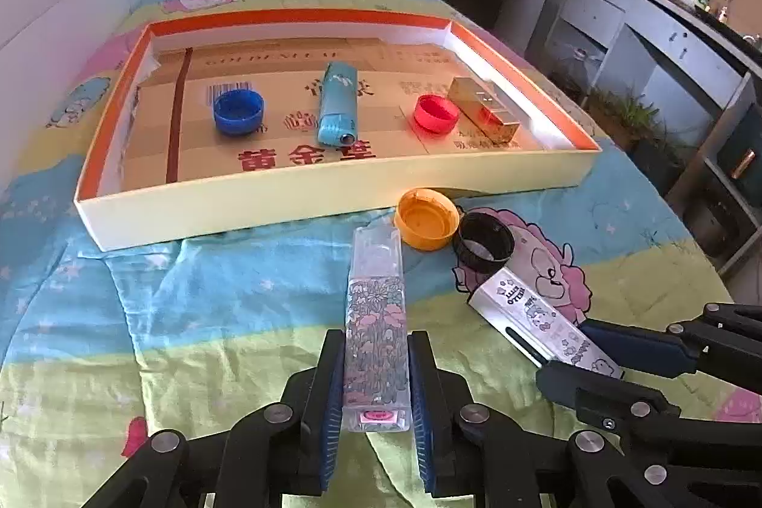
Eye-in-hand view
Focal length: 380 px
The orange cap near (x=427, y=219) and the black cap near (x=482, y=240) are 0.030 meters apart.
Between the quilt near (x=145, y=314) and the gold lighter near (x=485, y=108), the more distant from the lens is the gold lighter.
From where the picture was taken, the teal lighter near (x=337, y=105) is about 0.214 meters away.
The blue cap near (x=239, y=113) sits 0.203 meters from the camera.
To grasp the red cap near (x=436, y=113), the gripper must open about 0.030 meters.
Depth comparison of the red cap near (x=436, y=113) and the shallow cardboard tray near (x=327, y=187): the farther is the red cap.
